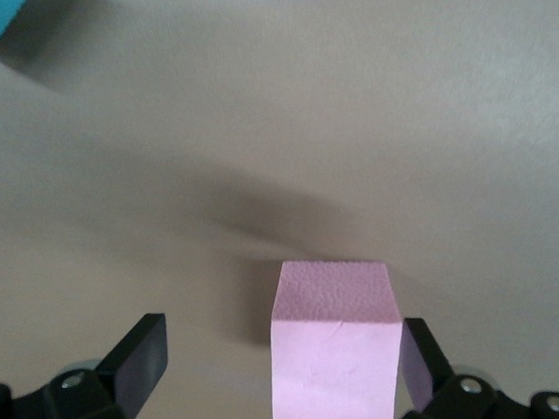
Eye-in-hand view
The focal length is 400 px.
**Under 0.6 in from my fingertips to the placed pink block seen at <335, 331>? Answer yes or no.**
no

